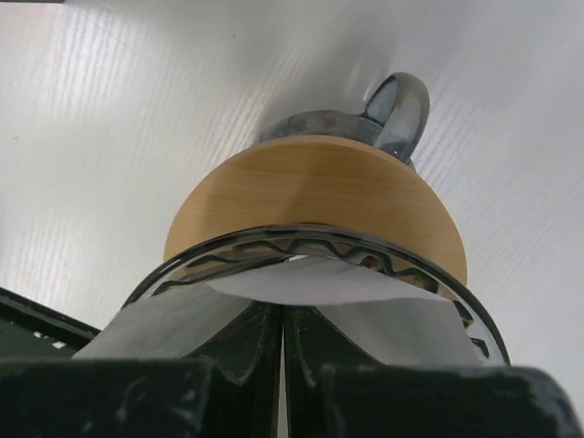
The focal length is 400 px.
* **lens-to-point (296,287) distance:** 92 millimetres
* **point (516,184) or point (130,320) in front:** Point (130,320)
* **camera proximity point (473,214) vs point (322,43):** Point (322,43)
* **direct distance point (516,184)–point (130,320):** 236 millimetres
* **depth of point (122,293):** 299 millimetres
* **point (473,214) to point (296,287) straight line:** 199 millimetres
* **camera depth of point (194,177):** 257 millimetres
